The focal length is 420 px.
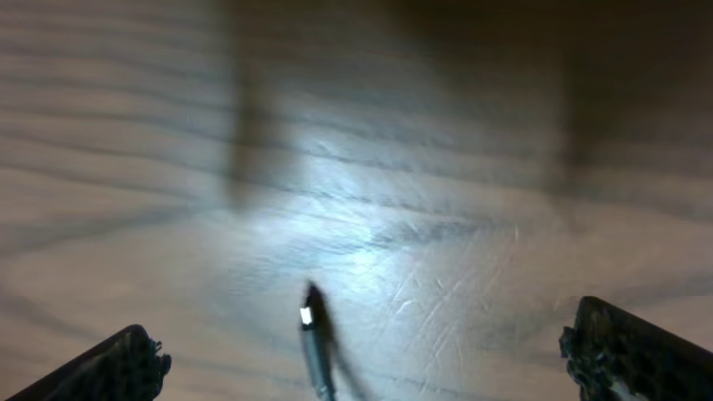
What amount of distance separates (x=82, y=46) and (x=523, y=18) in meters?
0.110

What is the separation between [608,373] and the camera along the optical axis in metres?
0.083

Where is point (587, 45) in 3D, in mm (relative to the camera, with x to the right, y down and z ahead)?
(55, -37, 99)

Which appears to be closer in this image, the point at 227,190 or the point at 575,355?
the point at 575,355

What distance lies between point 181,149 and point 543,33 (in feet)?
0.324

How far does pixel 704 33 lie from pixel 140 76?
0.451 feet

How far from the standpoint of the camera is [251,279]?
5.45 inches

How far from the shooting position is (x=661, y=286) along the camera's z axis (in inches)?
5.12

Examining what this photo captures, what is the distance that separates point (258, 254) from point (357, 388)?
70mm

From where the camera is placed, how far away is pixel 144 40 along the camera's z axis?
10.3 cm

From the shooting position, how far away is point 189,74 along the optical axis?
0.348 feet

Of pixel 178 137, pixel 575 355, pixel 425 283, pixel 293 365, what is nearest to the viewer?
pixel 575 355

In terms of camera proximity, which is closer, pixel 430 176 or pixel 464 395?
pixel 430 176

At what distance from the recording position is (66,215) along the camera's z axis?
0.130m

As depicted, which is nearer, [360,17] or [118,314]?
[360,17]

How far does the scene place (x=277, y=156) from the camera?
116 mm

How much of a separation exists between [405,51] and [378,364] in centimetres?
11.0

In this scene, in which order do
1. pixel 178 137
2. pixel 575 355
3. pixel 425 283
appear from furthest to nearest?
pixel 425 283, pixel 178 137, pixel 575 355

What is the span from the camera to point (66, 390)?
6.6 cm

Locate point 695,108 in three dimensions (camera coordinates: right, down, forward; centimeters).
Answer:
(8.4, -2.3, 10.4)

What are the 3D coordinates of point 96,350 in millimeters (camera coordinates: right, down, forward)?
(-49, 28, 77)

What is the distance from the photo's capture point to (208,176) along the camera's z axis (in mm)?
121

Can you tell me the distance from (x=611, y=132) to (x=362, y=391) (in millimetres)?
124
